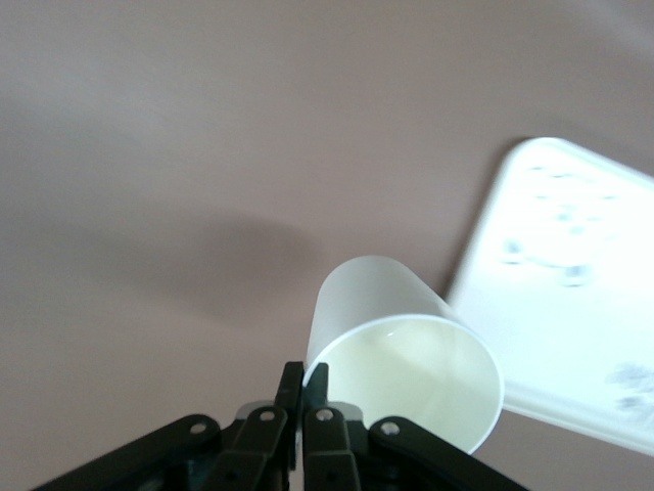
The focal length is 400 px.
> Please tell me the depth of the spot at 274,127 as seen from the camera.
296 millimetres
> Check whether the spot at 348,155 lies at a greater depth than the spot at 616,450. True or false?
False
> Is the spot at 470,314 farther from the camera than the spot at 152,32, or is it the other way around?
The spot at 470,314
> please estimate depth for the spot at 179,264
305 millimetres
